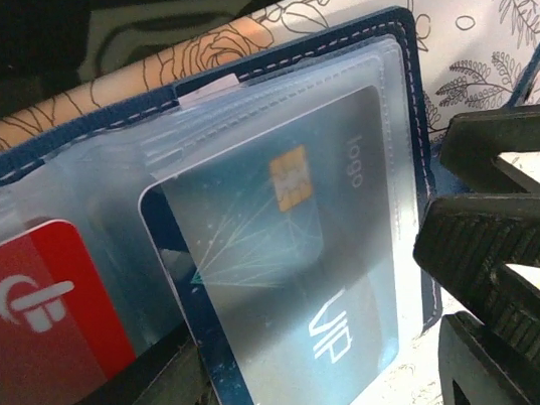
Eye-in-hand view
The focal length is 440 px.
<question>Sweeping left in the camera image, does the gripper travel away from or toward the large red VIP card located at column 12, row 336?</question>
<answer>toward</answer>
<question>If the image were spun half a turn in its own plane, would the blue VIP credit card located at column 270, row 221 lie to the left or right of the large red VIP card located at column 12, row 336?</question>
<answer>left</answer>
